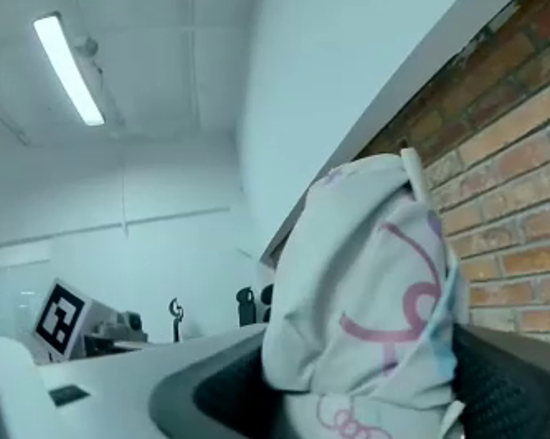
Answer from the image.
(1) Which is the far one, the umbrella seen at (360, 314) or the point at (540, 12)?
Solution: the point at (540, 12)
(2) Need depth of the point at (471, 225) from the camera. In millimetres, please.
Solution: The point at (471, 225) sits about 388 mm away.
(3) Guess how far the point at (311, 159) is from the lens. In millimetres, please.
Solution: Depth: 815 mm.
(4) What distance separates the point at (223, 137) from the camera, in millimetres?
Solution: Approximately 3167 mm.
